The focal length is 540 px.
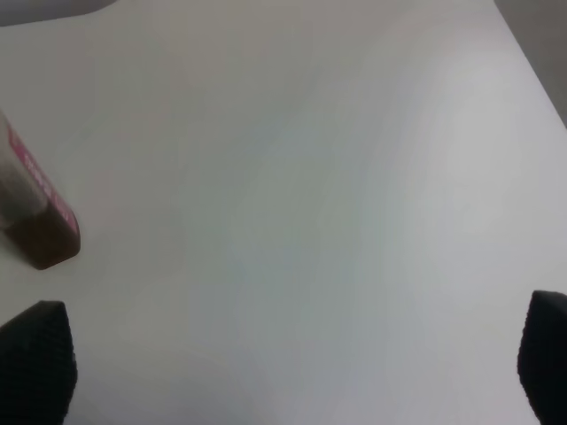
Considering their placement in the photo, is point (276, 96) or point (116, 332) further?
point (276, 96)

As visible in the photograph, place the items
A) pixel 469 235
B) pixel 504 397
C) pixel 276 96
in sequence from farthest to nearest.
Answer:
pixel 276 96
pixel 469 235
pixel 504 397

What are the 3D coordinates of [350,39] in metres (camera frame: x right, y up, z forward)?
(0.068, 0.181, 0.564)

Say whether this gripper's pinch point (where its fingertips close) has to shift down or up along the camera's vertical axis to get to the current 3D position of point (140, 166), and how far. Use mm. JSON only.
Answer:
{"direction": "up", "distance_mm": 70}

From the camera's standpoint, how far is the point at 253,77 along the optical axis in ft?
1.75

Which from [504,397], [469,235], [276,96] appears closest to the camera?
[504,397]

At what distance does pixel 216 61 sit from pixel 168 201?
184 millimetres

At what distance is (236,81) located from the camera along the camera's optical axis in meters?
0.53

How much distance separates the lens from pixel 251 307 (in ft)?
1.23

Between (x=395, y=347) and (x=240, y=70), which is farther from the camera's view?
(x=240, y=70)

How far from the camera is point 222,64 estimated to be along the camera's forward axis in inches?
21.53

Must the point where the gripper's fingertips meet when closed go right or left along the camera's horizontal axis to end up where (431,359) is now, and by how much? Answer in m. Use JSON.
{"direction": "right", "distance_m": 0.090}

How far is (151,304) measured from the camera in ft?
1.25

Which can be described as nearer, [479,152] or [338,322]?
[338,322]

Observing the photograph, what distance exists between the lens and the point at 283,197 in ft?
1.43

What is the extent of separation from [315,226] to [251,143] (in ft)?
0.35

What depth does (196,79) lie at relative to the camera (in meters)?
0.53

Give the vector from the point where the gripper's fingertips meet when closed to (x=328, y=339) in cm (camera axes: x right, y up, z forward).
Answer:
(2.6, -5.4, 23.8)

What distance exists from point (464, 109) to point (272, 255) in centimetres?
23.1

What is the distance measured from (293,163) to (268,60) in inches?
5.70

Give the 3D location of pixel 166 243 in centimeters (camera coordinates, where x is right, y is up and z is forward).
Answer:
(-9.0, -2.4, 41.2)

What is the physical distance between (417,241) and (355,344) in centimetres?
9.7

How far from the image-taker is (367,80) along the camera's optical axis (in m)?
0.52

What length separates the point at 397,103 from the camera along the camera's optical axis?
1.639 feet

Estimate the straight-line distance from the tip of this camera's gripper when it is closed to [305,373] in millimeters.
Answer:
236

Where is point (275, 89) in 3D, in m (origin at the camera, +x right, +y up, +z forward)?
(-0.009, 0.118, 0.519)
